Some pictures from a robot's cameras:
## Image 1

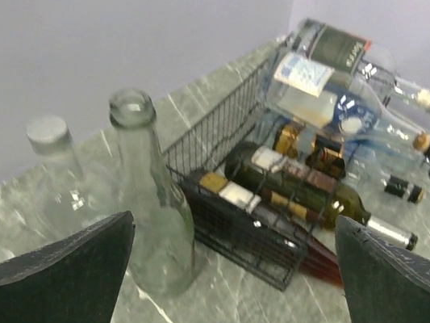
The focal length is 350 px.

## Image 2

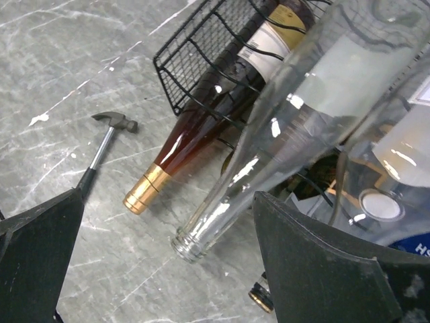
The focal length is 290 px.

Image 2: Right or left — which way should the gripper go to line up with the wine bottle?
right
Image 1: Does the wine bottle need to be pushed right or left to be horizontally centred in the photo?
left
